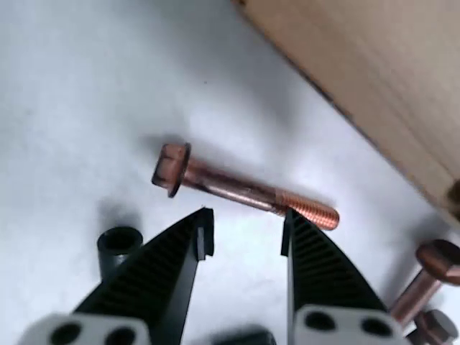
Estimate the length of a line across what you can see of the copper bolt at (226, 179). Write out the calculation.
True span ~ 6.2 cm
Opposite edges: (156, 165), (309, 197)
Span in the image = sqrt((309 - 156)**2 + (197 - 165)**2) = 156 px
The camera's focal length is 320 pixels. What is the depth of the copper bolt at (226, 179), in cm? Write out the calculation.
Distance = focal length * true span / span in the image = 320 * 6.2 / 156 = 12.7 cm
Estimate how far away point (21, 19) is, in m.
0.106
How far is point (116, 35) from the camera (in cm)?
10.8
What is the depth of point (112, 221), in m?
0.139
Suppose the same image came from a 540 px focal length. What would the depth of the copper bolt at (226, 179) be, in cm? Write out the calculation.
Distance = focal length * true span / span in the image = 540 * 6.2 / 156 = 21.5 cm
